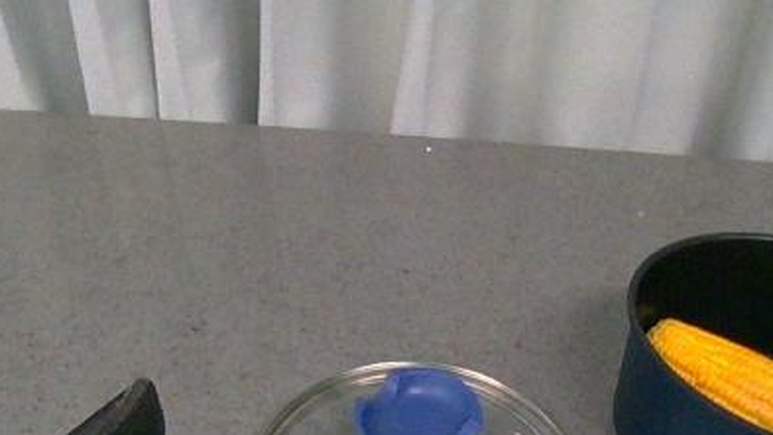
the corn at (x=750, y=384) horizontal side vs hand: Right.
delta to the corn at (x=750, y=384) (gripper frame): 15.8 cm right; 17.1 cm down; 20.9 cm forward.
